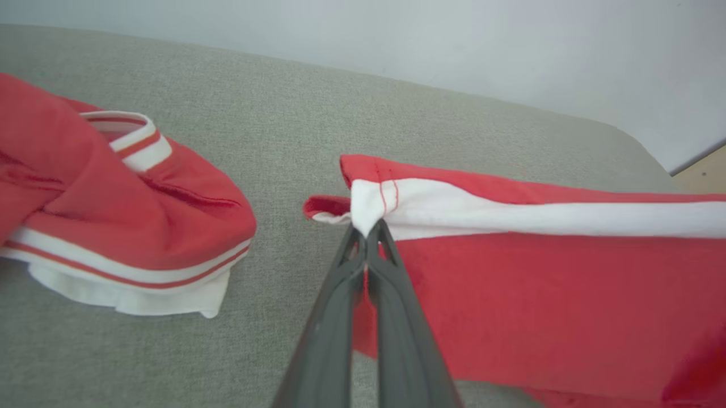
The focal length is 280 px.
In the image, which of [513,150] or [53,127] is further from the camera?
[513,150]

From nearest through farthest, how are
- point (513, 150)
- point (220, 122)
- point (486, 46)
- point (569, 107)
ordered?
point (220, 122) < point (513, 150) < point (486, 46) < point (569, 107)

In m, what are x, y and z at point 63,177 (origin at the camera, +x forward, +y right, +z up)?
(0.094, -0.106, 0.006)

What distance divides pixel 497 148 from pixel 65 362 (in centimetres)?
35.2

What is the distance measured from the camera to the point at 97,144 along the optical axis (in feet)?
0.34

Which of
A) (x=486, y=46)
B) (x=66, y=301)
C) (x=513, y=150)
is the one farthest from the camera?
(x=486, y=46)

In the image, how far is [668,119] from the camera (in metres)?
0.77

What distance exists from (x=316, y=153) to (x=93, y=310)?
0.503ft

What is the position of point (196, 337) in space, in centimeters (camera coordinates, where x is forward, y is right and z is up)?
(13.0, -7.8, -6.8)

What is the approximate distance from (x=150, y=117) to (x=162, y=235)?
0.13 meters

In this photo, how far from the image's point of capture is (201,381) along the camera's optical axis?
0.404 feet

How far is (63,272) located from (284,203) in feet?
0.35

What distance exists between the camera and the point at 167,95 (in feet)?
0.69

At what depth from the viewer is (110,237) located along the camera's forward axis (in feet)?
0.34

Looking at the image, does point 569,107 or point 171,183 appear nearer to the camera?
point 171,183

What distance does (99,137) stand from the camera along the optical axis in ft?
0.34

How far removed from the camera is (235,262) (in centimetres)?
13.9

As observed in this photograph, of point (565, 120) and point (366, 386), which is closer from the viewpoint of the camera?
point (366, 386)

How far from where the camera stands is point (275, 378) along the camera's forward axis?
131 mm

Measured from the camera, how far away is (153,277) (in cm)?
10.9

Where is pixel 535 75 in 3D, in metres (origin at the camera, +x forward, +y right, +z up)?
(0.566, 0.361, 0.247)

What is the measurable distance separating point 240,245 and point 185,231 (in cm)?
2.7

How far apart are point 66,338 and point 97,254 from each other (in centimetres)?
5.2
